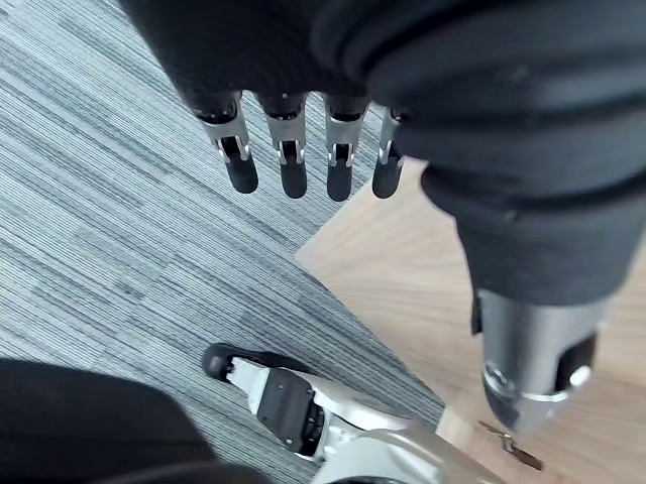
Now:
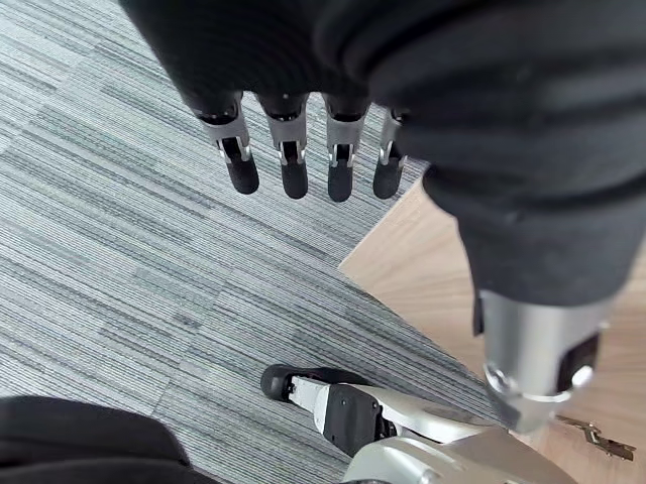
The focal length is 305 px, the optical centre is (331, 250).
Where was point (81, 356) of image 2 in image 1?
[11, 314]
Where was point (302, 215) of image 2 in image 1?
[266, 194]
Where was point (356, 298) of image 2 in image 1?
[311, 287]
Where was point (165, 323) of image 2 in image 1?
[104, 289]
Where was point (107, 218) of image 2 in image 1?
[51, 168]
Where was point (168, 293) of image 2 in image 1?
[111, 259]
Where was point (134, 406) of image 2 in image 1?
hidden
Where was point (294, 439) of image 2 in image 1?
[229, 418]
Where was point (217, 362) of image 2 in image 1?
[157, 335]
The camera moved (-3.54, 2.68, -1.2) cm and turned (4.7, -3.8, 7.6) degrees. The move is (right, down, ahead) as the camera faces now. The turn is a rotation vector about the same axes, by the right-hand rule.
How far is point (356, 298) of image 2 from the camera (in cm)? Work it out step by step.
Match in image 1: (311, 287)
Lens distortion: small
Without the rotation = (311, 287) rotated by (-4.7, 3.8, -7.6) degrees = (338, 314)
Shift in x = 338 - 356 = -18 px
Pixels from centre = 338 - 331 = 7 px
Depth = (focal length * move right - pixels from centre * move ahead) / shift = (305 * (-3.54) - 7 * (-1.2)) / (-18) = (-1079.7 - (-8.4)) / (-18) = -1071.3 / (-18) = 59.5 cm
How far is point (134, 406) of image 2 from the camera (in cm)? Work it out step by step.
Match in image 1: hidden, so can't triangulate
Estimated depth ~ 48.5 cm
